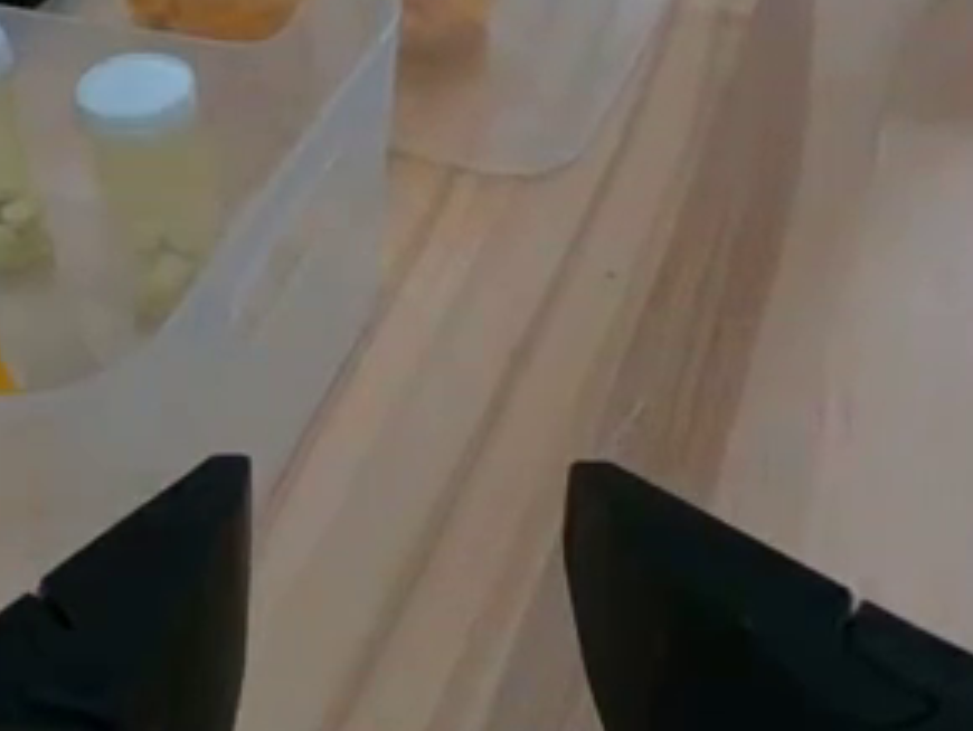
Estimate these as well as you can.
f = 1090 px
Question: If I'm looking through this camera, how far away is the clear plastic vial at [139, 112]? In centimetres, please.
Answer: 23.3 cm

